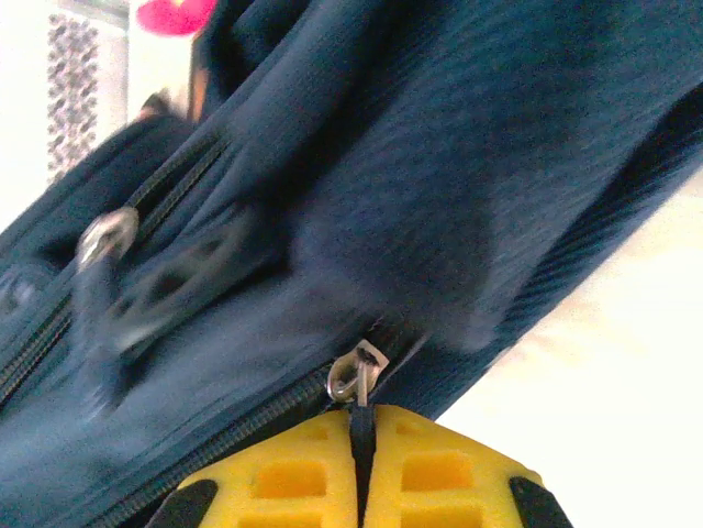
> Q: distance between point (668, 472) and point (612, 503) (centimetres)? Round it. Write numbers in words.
Three centimetres
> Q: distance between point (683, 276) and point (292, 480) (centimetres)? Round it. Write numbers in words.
Seventeen centimetres
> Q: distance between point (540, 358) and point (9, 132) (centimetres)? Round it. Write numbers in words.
Eighty-two centimetres
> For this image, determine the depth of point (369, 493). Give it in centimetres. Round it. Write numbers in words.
Six centimetres
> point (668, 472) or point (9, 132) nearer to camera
Point (668, 472)
